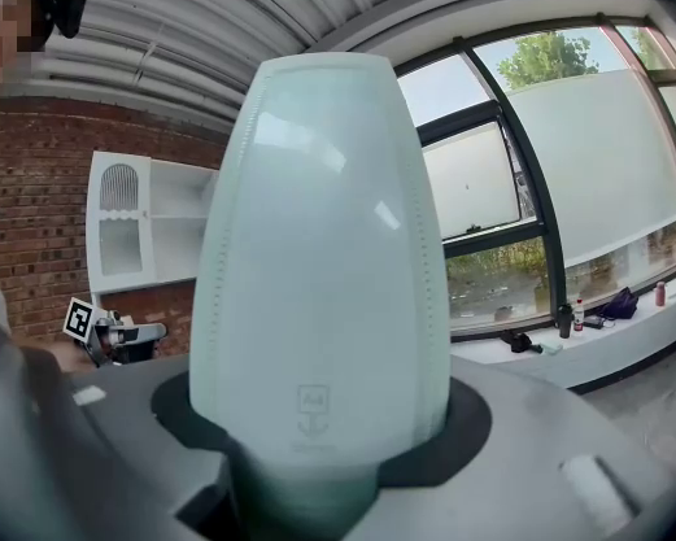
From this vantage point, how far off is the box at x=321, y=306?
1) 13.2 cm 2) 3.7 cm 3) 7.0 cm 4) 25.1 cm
3) 7.0 cm

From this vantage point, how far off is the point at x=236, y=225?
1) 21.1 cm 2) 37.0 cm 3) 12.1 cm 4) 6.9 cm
4) 6.9 cm

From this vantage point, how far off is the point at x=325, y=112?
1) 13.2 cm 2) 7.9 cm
2) 7.9 cm

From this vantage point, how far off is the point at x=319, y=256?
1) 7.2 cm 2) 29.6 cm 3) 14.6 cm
1) 7.2 cm

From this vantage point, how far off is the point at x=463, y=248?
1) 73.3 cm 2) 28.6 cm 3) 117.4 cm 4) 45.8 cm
3) 117.4 cm

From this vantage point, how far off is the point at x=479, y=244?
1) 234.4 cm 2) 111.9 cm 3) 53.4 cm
2) 111.9 cm

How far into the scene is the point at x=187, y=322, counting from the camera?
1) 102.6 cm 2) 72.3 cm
1) 102.6 cm

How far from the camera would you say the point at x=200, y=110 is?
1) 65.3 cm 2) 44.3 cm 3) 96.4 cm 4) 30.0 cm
3) 96.4 cm

